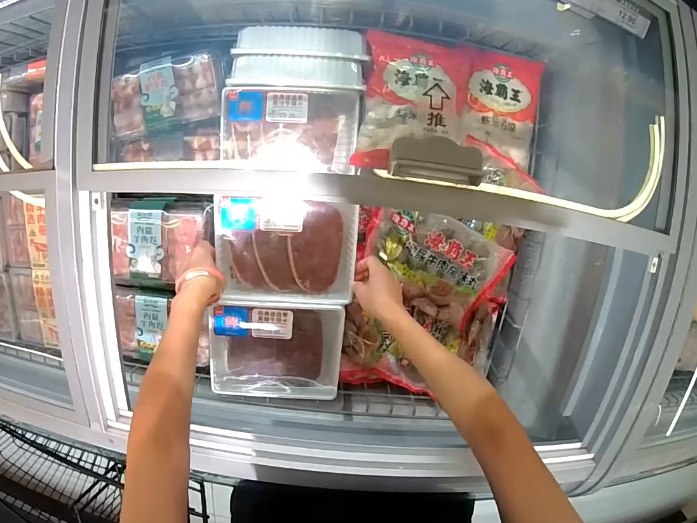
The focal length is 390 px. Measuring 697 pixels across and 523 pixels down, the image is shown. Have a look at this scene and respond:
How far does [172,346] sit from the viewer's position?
0.399 meters

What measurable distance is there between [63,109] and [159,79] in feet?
1.128

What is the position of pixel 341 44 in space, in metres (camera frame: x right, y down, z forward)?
(0.001, -0.345, 0.554)

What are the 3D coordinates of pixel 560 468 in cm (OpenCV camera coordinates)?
(33.8, 30.0, 47.1)

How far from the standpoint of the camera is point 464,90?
23.10 inches

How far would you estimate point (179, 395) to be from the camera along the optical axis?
0.353 m

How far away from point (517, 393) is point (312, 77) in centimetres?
64.8

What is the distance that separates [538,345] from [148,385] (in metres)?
0.612

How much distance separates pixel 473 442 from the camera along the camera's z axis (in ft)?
1.234

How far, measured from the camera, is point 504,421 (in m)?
0.358

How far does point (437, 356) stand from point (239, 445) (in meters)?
0.264

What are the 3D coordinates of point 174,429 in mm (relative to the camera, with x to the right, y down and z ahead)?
(-163, 161, 322)

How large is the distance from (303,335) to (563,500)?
48.5 cm

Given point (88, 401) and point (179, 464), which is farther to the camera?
point (88, 401)

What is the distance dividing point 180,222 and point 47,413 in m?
0.372

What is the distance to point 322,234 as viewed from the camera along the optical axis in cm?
62.1

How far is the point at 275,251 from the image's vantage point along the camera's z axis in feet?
1.990

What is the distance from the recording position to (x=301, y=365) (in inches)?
25.98

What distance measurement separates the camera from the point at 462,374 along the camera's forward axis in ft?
1.373
